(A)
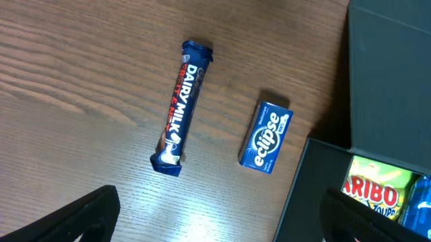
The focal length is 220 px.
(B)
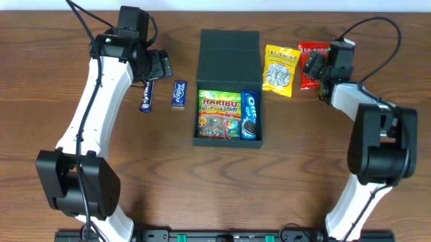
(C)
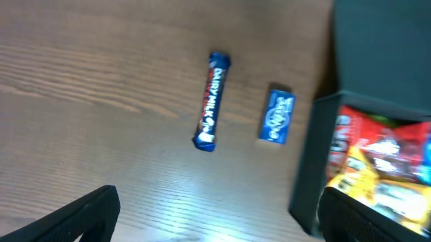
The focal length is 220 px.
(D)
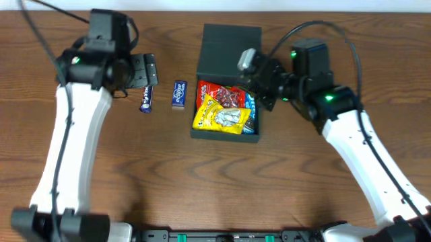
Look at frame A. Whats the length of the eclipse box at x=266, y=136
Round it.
My estimate is 8 cm.
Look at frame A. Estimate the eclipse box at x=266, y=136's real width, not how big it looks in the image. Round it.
Something like 4 cm.
